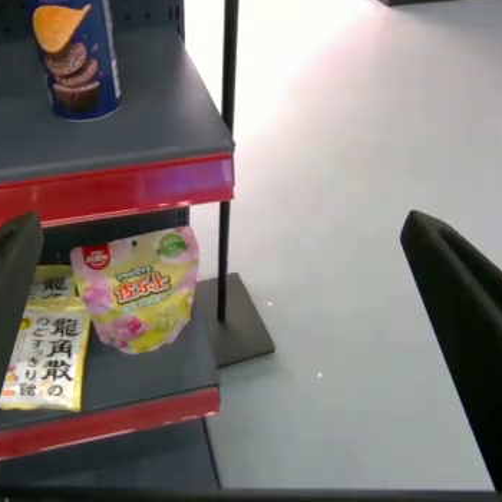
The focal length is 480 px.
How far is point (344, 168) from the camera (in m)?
1.946
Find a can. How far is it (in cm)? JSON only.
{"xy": [62, 27], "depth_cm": 37.7}
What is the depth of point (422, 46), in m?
2.633
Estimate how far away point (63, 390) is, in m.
0.688
